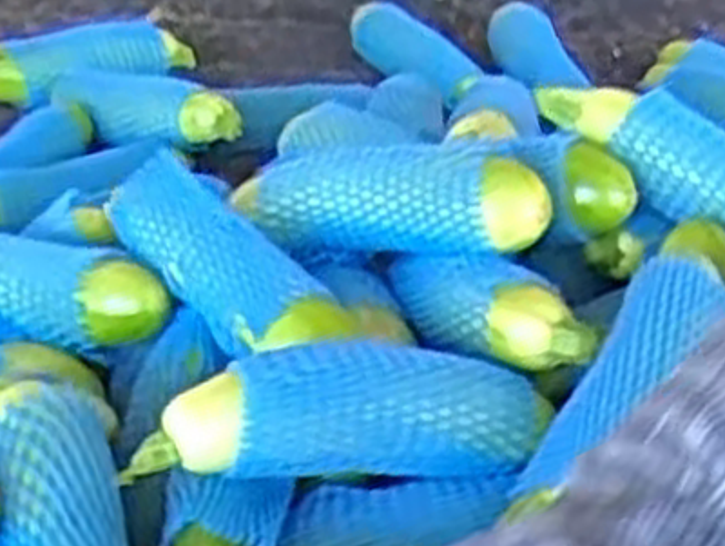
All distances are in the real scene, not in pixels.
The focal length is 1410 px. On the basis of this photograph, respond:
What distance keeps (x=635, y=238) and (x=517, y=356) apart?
0.17m

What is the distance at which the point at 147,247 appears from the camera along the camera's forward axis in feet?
2.95

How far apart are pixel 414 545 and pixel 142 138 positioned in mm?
648

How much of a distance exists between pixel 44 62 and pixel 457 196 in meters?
0.68

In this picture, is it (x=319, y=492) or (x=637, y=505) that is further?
(x=319, y=492)

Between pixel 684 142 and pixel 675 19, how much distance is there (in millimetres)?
917

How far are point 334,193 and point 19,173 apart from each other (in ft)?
1.27

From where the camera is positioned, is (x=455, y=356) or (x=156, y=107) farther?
(x=156, y=107)

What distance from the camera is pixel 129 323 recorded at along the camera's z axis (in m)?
0.90

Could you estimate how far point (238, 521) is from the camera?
30.06 inches

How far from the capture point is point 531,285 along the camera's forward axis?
0.84m

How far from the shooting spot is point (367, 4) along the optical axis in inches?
67.95

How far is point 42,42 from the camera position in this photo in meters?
1.46

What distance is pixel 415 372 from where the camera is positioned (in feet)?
2.56

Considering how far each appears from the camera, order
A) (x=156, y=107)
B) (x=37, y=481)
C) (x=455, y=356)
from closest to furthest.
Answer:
(x=37, y=481) → (x=455, y=356) → (x=156, y=107)

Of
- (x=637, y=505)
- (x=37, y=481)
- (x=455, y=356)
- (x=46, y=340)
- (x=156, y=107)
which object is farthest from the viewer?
(x=156, y=107)

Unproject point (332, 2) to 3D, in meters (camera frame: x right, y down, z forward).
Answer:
(-0.036, -0.330, 1.752)

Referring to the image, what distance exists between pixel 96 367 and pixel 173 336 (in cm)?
5.8

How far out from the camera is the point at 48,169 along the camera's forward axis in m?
1.23

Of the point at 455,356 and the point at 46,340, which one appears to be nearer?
the point at 455,356

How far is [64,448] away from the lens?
74.2 centimetres

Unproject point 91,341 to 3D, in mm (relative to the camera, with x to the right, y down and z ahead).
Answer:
(-172, 44, 902)

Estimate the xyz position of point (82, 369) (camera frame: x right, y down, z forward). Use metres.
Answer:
(-0.177, 0.061, 0.897)
